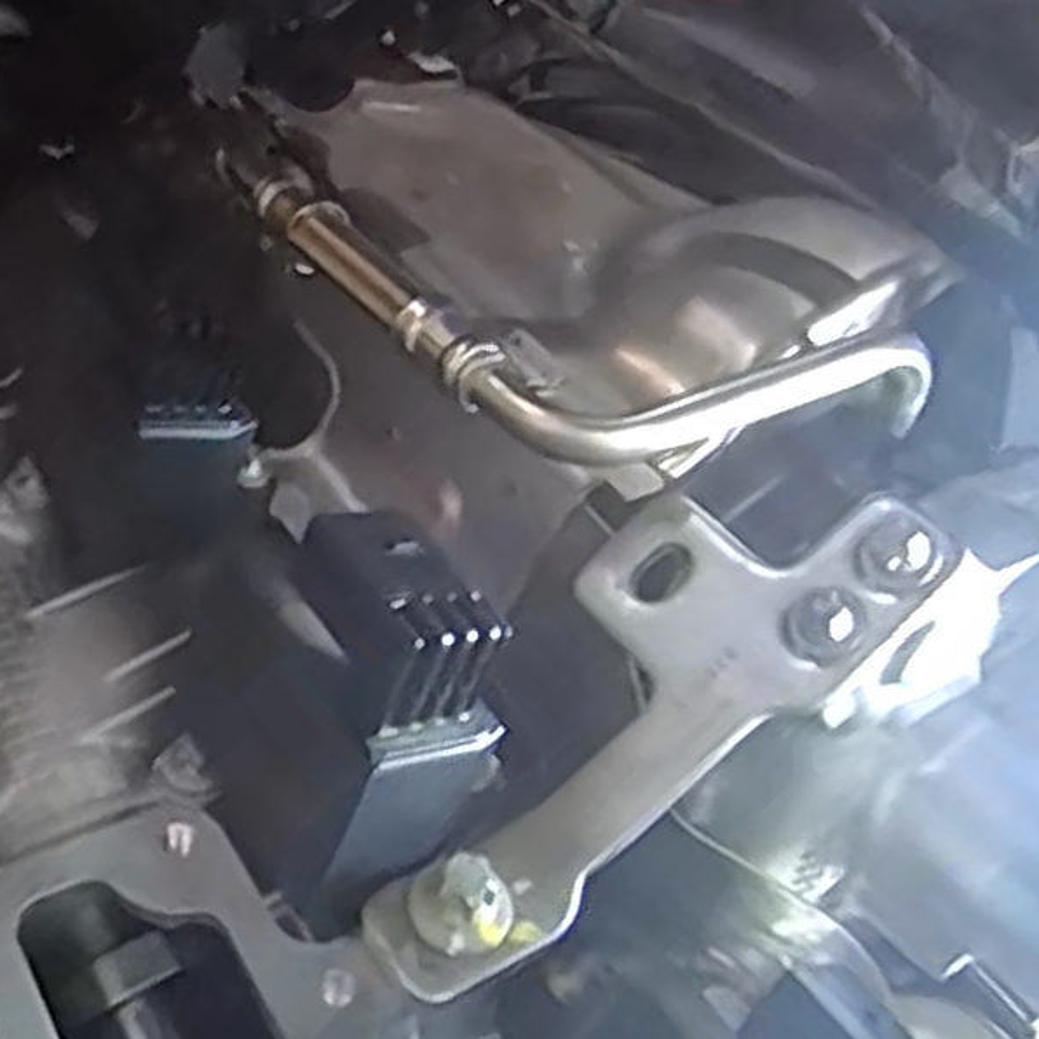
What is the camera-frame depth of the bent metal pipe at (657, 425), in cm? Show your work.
Edges: (256, 213), (930, 392)
Real span across the line of sight: about 15.7 cm
Span in pixels = sqrt((930 - 256)^2 + (392 - 213)^2) = 697 px
Focal length: about 1320 px
Distance from the camera = focal length * real span / span in pixels = 1320 * 15.7 / 697 = 29.7 cm
